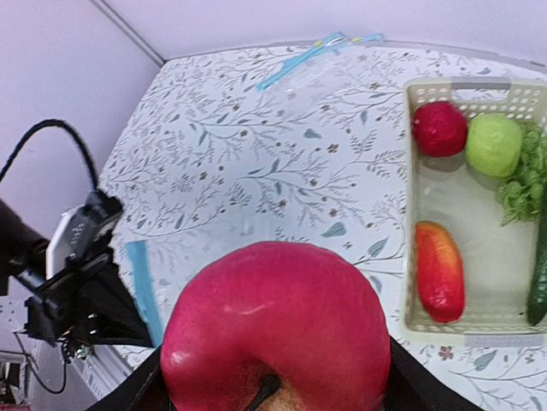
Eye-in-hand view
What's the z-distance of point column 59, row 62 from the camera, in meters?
about 0.554 meters
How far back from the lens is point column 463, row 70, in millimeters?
about 367 millimeters
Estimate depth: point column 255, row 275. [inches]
about 2.8 inches
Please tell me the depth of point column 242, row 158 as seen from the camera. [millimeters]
about 487 millimeters
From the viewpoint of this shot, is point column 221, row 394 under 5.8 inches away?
yep
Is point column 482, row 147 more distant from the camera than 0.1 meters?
yep
